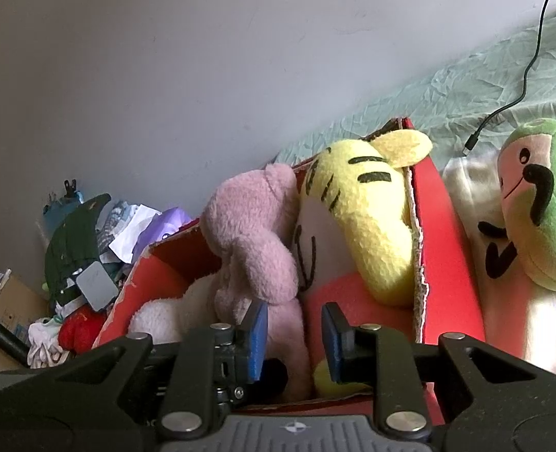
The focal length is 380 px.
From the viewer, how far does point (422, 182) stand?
0.186 metres

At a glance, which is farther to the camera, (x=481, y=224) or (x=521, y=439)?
(x=481, y=224)

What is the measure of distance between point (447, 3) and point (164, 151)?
24.89 inches

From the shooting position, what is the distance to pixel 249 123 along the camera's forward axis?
712 mm

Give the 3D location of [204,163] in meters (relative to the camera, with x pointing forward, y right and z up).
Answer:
(0.800, -0.158, 0.134)

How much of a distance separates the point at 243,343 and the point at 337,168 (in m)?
0.113

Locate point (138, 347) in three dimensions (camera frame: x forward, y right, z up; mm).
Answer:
(83, -33, -29)

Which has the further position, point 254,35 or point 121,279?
point 121,279

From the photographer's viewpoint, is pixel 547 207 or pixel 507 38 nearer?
pixel 547 207

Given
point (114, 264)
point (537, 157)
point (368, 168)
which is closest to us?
point (368, 168)

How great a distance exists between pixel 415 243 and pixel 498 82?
0.405m

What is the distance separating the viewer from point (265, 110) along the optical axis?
27.04 inches

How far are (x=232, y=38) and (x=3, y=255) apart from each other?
141.0 centimetres

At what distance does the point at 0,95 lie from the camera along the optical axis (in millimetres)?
781

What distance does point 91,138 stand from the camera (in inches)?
32.19

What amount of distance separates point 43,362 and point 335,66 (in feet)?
2.802

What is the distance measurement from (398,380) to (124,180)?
919 millimetres

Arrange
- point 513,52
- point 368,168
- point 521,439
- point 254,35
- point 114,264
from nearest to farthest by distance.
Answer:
point 521,439
point 368,168
point 513,52
point 254,35
point 114,264

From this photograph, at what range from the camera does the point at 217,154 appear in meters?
0.777

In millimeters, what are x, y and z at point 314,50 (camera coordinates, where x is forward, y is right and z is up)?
(589, 58, 294)

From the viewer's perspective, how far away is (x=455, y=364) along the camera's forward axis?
0.071 metres

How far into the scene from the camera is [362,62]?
0.585 meters

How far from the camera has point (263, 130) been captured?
0.718 meters
